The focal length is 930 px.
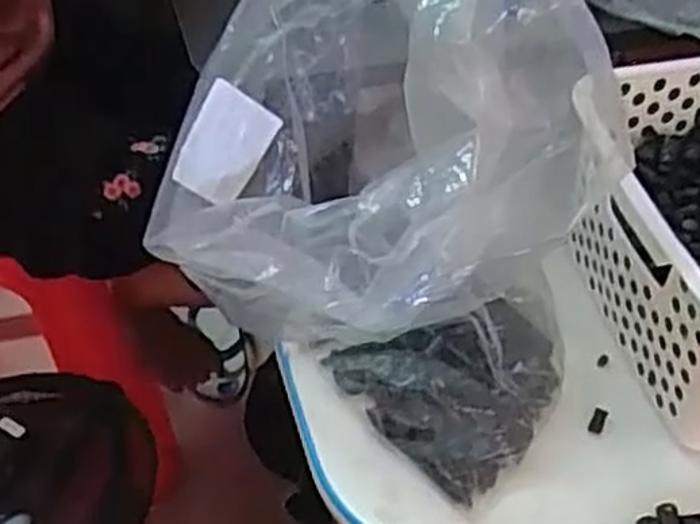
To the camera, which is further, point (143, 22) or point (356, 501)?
point (143, 22)

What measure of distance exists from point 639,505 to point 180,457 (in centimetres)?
80.7

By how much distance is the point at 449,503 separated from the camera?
0.474 metres

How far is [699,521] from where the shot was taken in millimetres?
468

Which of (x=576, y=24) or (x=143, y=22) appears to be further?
(x=143, y=22)

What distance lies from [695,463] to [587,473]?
0.058m

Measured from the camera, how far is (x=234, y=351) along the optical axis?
1.305 meters

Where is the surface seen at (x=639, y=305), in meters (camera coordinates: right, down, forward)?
(0.157, 0.025, 0.510)

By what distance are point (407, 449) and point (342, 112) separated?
21.0cm

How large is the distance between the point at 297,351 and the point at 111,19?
0.645 m

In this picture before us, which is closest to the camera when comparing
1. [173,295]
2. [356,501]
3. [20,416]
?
[356,501]

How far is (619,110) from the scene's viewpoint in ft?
1.890

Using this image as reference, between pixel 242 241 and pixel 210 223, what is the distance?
2.2 cm

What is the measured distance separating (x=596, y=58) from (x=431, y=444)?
33.1cm

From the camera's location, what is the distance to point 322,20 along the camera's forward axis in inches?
21.47

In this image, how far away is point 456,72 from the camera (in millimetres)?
396

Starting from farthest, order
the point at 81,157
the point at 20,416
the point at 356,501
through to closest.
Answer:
the point at 81,157 → the point at 20,416 → the point at 356,501

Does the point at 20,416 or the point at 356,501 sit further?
the point at 20,416

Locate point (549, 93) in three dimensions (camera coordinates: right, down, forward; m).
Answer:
(0.123, -0.103, 0.595)

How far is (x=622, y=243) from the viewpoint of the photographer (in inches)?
20.44

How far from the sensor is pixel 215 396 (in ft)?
4.233

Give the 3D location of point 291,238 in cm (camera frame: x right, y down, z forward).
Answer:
(-3.1, -1.2, 48.6)

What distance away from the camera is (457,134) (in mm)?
426
